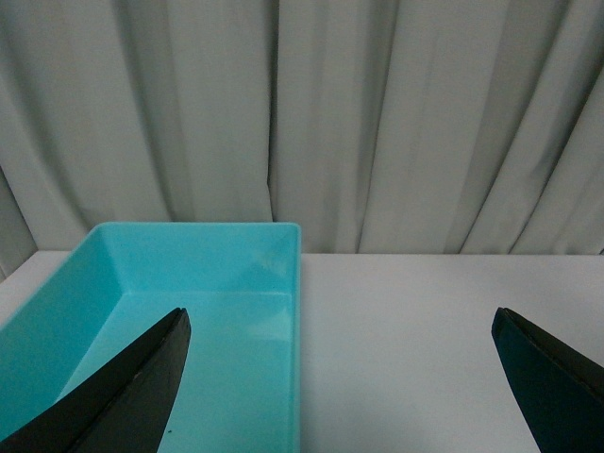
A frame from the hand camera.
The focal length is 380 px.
For the teal bin at (231, 273), what's the left/right correction for the gripper (inches)? Leave out the unit. Count left as positive.
3.8
How much does the wrist need to advance for the fingertips to be even with the teal bin at (231, 273) (inches)? Leave out the unit.
12.1
